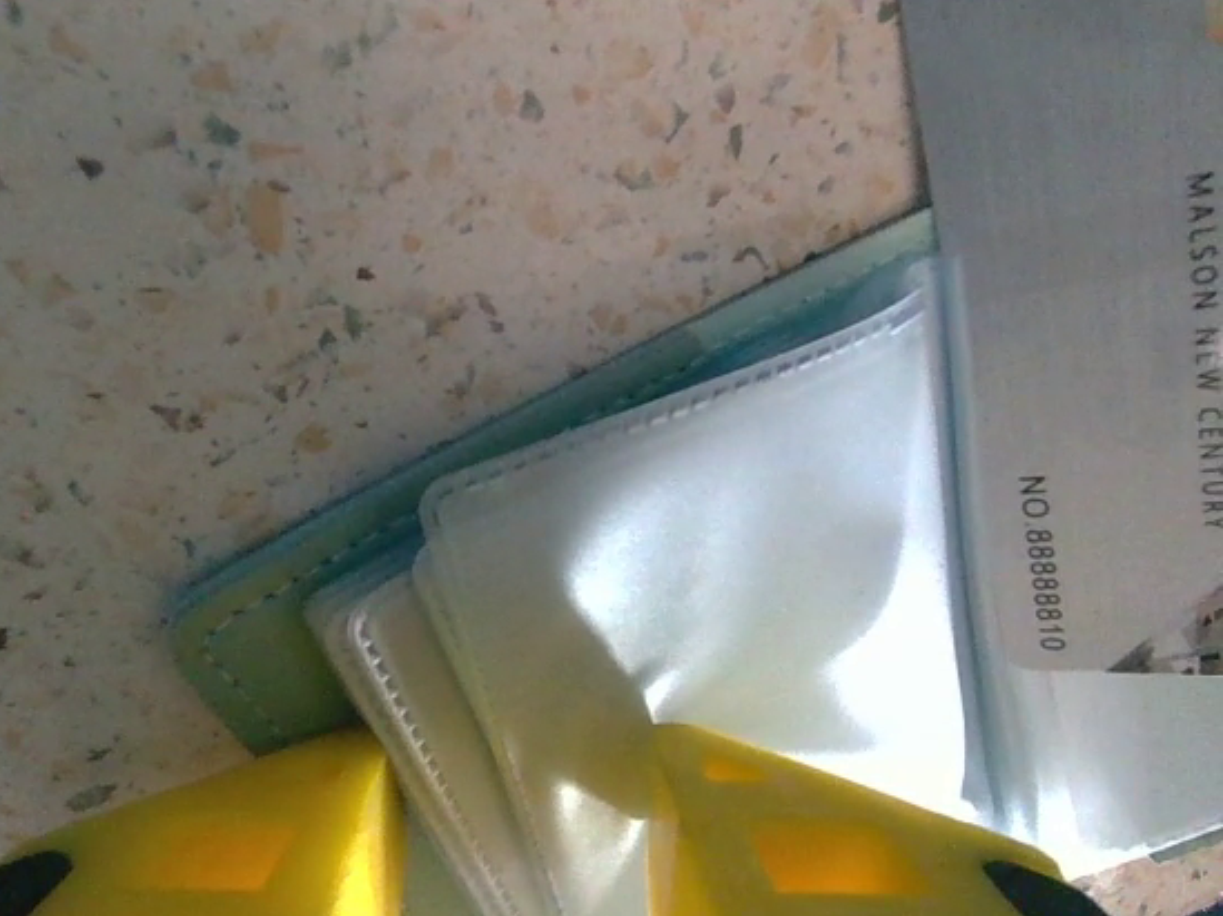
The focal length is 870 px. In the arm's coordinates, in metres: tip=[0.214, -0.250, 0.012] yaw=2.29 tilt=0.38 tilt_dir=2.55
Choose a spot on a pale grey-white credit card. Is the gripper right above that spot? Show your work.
Pale grey-white credit card: at (1061, 30)
Going straight down, the gripper lands at: (521, 765)
Offset right in the picture ≈ 0.053 m
Offset up in the picture ≈ 0.073 m
Picture right, in the arm's axes = (cos(yaw), sin(yaw)) = (cos(2.29), sin(2.29)) = (-0.659, 0.752)
Picture up, in the arm's axes = (-sin(yaw), cos(yaw)) = (-0.752, -0.659)
Move = offset right × picture right + offset up × picture up = 0.053 × (-0.659, 0.752) + 0.073 × (-0.752, -0.659) = (-0.090, -0.008) m
Target = tip + move = (0.214, -0.250) + (-0.090, -0.008) = (0.124, -0.258) m
Distance to move = √((-0.090)² + (-0.008)²) = 0.090 m
Lined up (within 0.02 m)? 0.090 ≥ 0.02, so no
